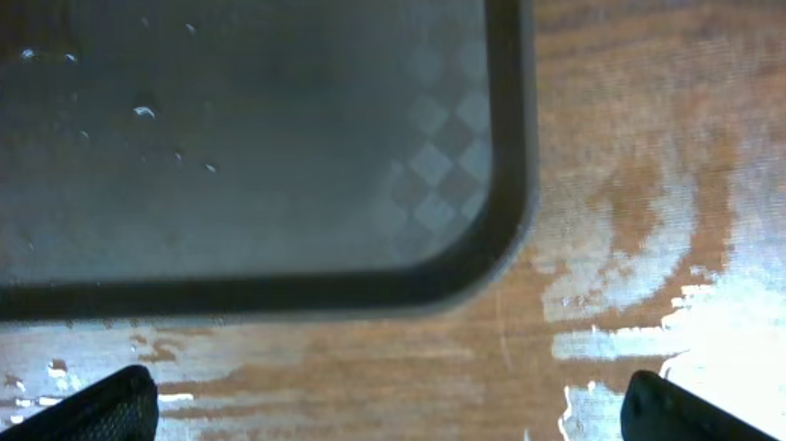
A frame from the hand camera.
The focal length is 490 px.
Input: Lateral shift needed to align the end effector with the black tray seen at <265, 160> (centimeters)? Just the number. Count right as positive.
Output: -4.7
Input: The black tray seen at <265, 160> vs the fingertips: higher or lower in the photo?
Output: Higher.
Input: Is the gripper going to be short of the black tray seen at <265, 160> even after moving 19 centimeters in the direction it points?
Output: No.
